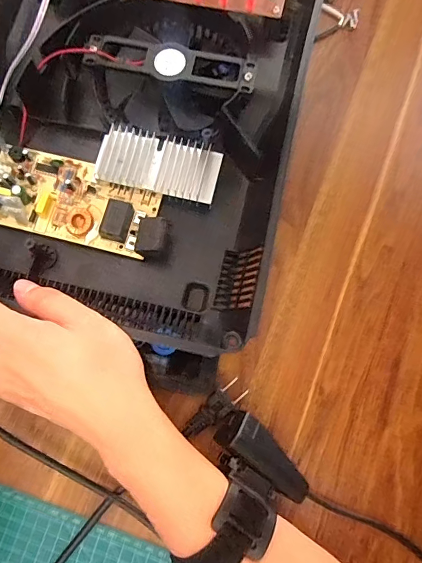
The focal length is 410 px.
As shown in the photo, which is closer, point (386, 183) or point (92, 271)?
point (92, 271)

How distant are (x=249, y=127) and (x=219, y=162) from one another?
1.66 inches

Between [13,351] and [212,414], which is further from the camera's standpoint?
[212,414]

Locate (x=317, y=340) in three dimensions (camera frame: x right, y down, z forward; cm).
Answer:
(8.7, 5.1, 34.9)

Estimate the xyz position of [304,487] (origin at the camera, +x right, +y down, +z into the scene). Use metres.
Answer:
(0.066, 0.149, 0.291)

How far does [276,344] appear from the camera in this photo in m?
0.346

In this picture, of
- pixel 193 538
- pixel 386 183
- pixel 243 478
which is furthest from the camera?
pixel 386 183

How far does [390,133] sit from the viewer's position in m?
0.404

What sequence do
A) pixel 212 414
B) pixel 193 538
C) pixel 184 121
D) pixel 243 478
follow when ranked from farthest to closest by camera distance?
pixel 184 121 > pixel 212 414 > pixel 243 478 > pixel 193 538

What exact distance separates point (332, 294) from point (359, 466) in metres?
0.140

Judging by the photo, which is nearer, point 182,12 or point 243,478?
point 243,478

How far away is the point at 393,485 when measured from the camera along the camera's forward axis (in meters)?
0.324

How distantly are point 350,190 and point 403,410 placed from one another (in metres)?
0.195

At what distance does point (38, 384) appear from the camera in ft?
0.790

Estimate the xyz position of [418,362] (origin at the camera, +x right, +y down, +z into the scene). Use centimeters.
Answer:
(16.9, 6.8, 34.8)

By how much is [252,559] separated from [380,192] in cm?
31.7

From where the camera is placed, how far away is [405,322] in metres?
0.356

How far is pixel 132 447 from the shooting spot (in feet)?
0.790

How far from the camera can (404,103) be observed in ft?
1.354

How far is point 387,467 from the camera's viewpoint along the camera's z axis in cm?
32.6

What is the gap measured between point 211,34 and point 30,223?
23.4 centimetres

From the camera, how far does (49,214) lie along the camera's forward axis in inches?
12.97

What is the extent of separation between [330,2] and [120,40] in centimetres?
23.4
